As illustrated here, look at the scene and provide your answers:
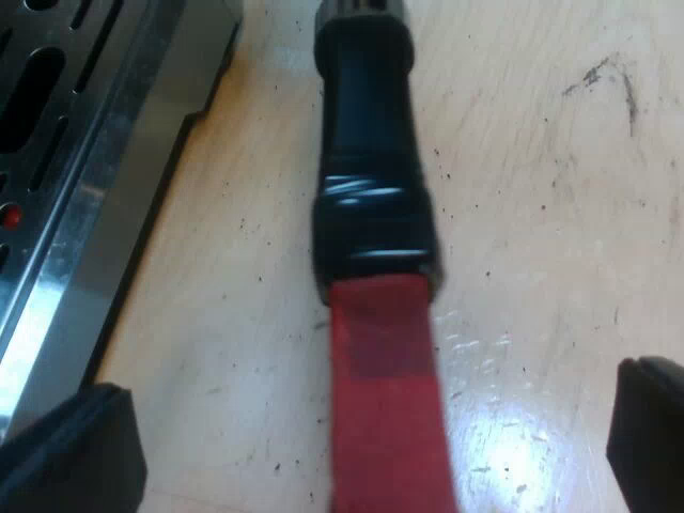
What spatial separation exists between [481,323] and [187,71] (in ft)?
0.591

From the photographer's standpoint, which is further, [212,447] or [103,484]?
[212,447]

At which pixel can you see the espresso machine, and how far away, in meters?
(128, 183), 0.284 meters

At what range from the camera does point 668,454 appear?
3.94 inches

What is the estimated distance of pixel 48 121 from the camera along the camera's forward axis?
276 mm

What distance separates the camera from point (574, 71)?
0.323 m

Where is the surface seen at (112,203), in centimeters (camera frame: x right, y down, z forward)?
(-10.1, -2.9, 27.6)

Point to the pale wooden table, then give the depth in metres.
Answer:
(534, 160), 0.307 metres

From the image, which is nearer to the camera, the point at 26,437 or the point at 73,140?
the point at 26,437

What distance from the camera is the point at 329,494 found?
261mm

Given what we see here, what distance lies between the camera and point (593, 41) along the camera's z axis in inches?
12.92

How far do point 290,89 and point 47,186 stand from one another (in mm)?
132

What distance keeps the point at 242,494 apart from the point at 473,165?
18.1cm

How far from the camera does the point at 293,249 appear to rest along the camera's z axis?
304 mm

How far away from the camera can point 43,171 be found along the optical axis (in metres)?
0.271

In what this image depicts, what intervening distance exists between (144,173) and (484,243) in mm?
157

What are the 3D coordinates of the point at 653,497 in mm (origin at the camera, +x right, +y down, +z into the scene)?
(49, 36, 106)

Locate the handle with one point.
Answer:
[369, 138]

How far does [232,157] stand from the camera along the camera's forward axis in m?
0.327

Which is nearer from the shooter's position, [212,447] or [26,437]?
[26,437]
